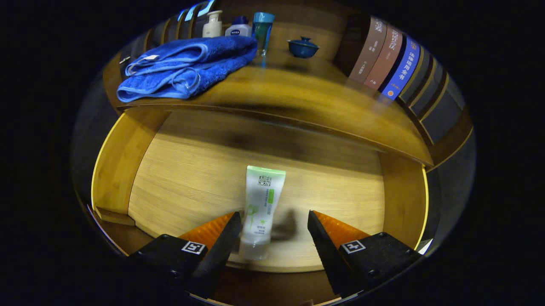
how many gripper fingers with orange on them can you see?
two

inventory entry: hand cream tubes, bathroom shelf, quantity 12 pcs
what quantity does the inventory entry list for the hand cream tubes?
12 pcs

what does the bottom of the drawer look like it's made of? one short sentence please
it looks like it's made of wood.

Estimate the distance that separates the surface at (275,101) and the surface at (352,179). (in mm) No need to be exact. Say it as you would aloud.
One hundred ninety-nine millimetres

Could you work out the distance between the surface at (297,174) and the countertop located at (306,97)? (in mm) No need to be exact. Say it as you would aloud.
One hundred thirty millimetres

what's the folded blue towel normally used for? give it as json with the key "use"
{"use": "drying things"}

